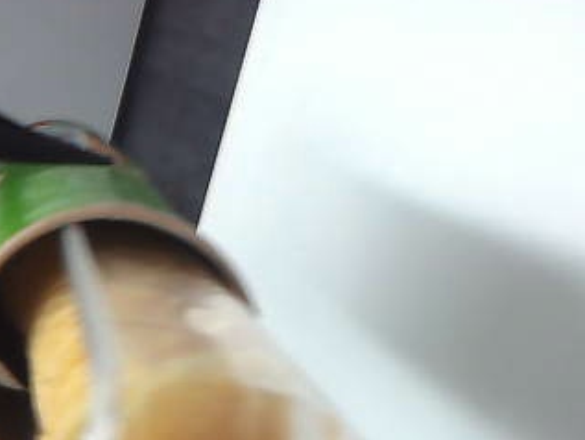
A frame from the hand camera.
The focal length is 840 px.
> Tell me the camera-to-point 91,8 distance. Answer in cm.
291.1
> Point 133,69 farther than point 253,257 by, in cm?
264.9
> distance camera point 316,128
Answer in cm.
48.7
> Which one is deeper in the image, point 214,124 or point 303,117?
point 214,124
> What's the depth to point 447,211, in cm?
36.1
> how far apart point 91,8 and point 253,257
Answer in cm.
258.7
